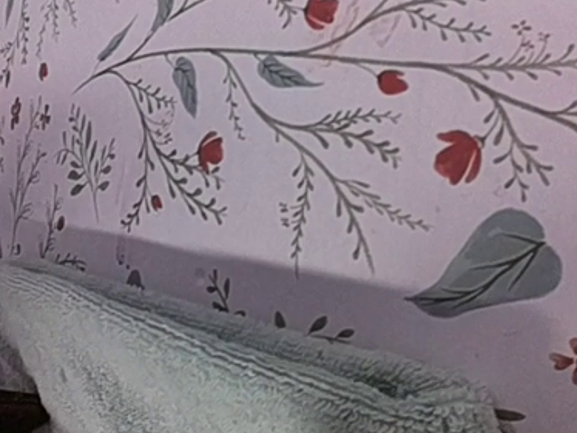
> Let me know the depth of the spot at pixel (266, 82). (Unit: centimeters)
Roughly 14.3 cm.
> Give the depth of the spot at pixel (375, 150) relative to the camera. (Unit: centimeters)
Around 12.0 cm.
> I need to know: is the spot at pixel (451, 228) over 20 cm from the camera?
no
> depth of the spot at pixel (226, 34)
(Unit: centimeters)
About 15.4 cm from the camera.
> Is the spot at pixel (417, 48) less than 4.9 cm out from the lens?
no
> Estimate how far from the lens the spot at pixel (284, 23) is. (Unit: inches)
Looks like 5.5 in.
